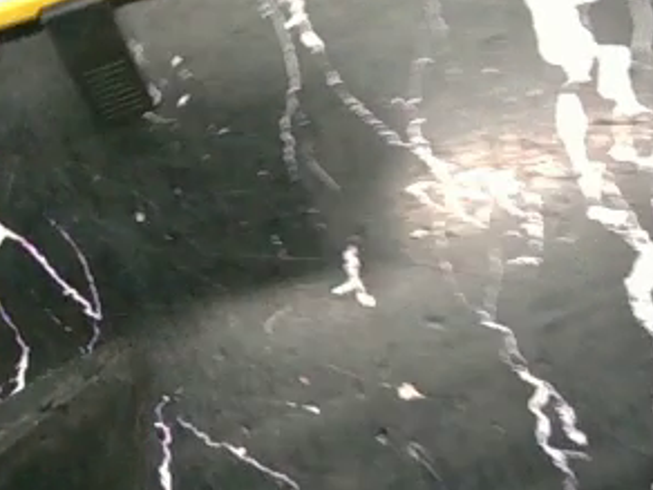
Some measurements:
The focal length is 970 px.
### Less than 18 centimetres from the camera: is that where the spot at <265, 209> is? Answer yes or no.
No

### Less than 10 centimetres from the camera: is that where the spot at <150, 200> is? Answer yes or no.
No

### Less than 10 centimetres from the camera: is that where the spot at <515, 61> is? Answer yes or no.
No

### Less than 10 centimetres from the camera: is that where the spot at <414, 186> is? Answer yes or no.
No

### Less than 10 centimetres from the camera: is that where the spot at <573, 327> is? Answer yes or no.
No

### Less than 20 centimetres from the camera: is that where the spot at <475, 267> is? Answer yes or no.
No

